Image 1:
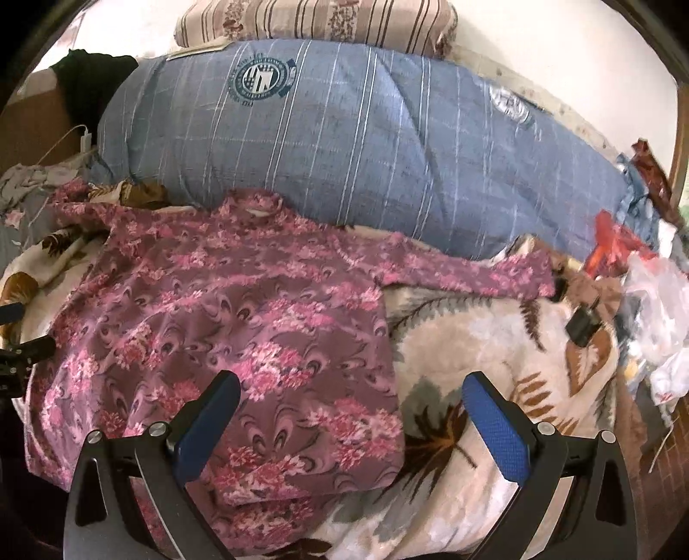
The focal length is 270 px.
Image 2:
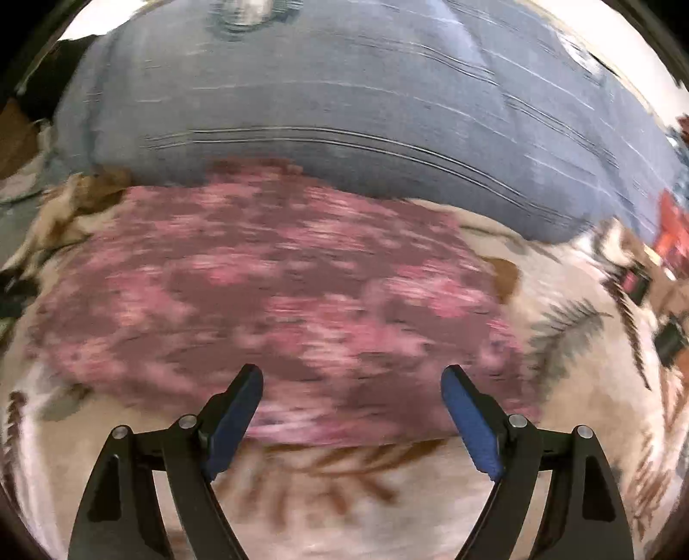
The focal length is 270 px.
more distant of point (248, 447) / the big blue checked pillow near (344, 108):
big blue checked pillow near (344, 108)
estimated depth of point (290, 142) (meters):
0.285
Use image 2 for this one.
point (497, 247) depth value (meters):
0.295
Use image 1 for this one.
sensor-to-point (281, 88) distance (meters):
0.387
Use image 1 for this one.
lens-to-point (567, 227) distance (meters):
0.443
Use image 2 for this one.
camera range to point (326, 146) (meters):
0.287
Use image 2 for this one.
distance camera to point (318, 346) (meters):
0.149
